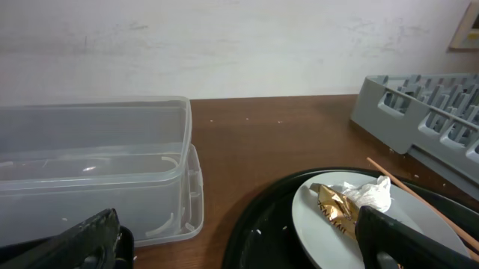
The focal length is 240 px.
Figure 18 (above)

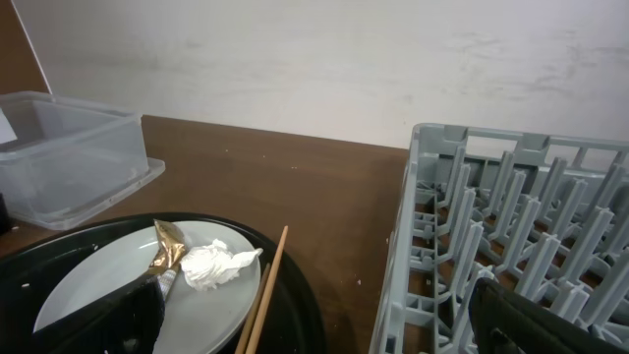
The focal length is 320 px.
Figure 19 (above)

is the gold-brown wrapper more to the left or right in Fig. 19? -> left
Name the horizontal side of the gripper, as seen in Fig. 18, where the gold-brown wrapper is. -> right
